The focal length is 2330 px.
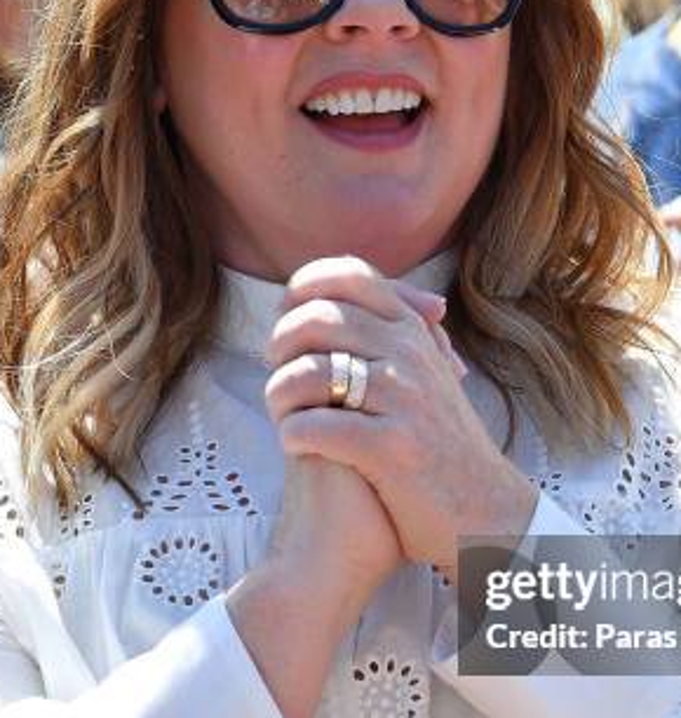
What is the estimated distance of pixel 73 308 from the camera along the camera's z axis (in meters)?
2.19

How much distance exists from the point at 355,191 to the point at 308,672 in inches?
18.5

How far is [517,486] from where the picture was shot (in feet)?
6.26

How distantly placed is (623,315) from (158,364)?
1.43 ft

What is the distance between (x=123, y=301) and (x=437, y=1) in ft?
1.34

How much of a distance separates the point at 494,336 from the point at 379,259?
13cm

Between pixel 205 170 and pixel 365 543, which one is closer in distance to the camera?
pixel 365 543

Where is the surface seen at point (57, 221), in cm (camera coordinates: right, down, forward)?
(-28, -13, 228)

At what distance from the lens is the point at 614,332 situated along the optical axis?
216cm

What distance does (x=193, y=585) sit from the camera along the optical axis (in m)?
1.99

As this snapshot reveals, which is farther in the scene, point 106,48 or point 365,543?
point 106,48

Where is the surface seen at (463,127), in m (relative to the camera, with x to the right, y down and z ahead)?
(0.11, -0.21, 2.13)

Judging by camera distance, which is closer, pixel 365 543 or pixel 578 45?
pixel 365 543

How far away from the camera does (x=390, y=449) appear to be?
187cm

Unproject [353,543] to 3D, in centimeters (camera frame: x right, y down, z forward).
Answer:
(1, 15, 188)

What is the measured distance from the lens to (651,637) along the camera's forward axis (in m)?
1.89

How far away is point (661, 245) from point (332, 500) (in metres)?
0.51

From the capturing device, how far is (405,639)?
6.50 feet

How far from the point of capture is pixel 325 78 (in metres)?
2.10

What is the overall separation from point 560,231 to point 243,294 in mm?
320

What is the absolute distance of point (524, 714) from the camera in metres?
1.85
